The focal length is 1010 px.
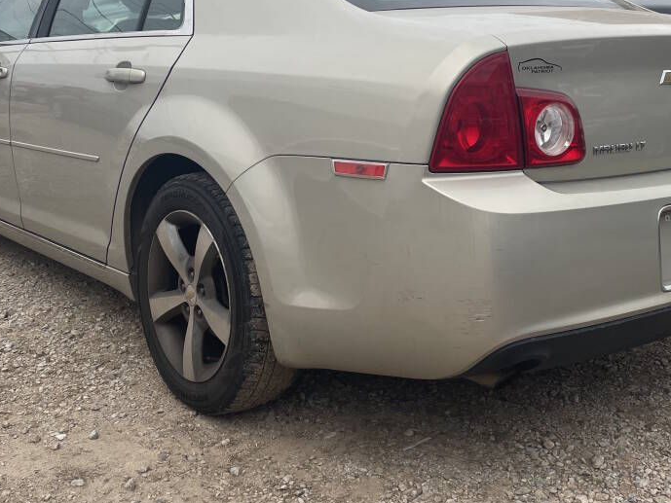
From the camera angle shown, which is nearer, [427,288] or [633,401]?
[427,288]

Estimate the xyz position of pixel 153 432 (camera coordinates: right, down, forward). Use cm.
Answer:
(-55, 55, 314)

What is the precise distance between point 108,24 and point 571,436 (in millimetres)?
2121

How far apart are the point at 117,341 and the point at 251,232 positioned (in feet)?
4.30

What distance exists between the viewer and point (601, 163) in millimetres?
2556

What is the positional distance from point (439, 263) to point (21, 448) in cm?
146

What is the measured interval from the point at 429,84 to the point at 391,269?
46cm

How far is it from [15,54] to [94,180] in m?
0.94

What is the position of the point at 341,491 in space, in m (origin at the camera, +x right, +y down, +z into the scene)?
(0.02, 0.65, 2.77)

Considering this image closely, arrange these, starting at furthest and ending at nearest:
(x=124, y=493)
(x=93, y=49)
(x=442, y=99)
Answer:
(x=93, y=49), (x=124, y=493), (x=442, y=99)

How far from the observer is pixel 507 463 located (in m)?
2.88

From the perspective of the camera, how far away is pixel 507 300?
93.4 inches

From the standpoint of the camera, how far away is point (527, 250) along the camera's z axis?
93.0 inches

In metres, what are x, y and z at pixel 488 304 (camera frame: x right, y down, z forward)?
(0.36, 0.12, 2.37)

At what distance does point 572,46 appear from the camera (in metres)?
2.48

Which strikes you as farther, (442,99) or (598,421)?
(598,421)

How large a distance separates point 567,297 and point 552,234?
0.17 meters

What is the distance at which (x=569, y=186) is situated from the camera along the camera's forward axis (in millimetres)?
2488

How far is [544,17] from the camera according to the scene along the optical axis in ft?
8.83

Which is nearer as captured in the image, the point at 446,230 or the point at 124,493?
the point at 446,230

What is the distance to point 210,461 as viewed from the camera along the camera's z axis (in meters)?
2.95

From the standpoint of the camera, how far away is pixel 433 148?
7.81ft

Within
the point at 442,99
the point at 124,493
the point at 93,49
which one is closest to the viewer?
the point at 442,99
